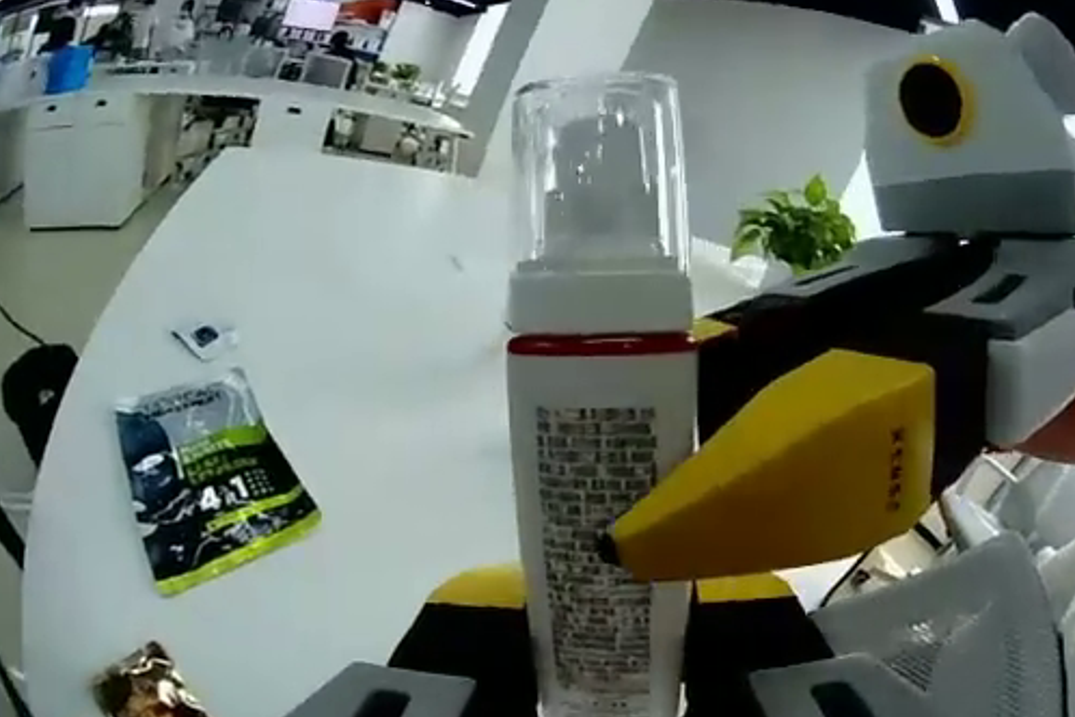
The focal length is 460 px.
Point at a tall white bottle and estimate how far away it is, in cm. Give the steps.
Pixel: (603, 353)
Edge pixels: (510, 403), (694, 403)
Span in pixels = 694 - 510 = 184 px
Real span ≈ 2.6 cm
Distance = focal length × real span / span in pixels = 460 × 2.6 / 184 = 6.5 cm
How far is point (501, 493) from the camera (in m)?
0.299
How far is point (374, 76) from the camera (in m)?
3.840
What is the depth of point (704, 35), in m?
2.873
